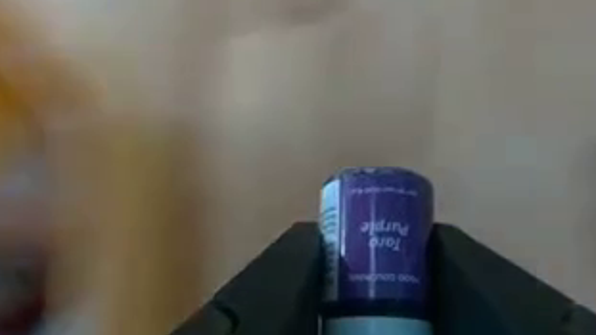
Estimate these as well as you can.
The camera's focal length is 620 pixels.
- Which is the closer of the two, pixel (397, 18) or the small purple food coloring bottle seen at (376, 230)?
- The small purple food coloring bottle seen at (376, 230)
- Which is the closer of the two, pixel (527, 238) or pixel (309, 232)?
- Pixel (309, 232)
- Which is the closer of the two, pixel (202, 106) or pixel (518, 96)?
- Pixel (518, 96)
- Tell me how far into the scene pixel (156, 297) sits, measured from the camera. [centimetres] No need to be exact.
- Approximately 16 cm
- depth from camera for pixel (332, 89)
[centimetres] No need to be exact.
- Approximately 16 cm
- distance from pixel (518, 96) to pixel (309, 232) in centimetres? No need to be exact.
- Approximately 7 cm
